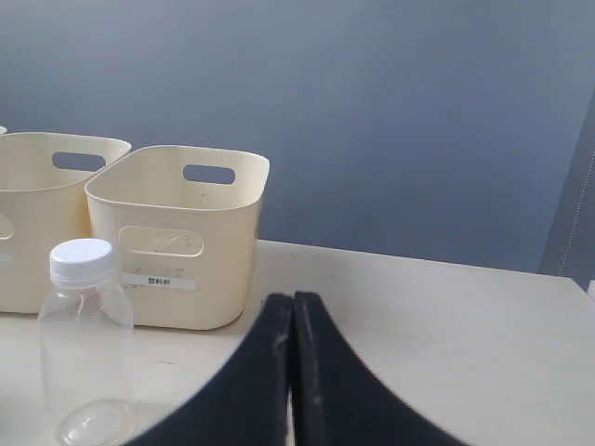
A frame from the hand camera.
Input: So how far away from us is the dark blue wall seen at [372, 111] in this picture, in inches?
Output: 34.2 in
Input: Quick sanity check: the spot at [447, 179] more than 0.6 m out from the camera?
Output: yes
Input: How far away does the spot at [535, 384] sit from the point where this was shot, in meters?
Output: 0.454 m
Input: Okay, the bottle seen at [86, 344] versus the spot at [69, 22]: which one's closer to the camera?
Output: the bottle seen at [86, 344]
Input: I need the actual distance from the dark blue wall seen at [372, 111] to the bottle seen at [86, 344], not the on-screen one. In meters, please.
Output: 0.686 m
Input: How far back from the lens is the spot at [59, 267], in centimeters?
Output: 29.2 cm
